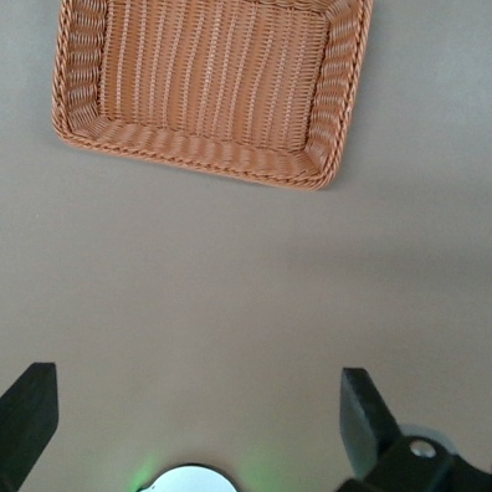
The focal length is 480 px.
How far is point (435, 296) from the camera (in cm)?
65.2
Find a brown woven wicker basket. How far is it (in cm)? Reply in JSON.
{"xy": [208, 57], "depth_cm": 59.7}
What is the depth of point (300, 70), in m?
0.595
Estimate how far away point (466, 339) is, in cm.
66.3
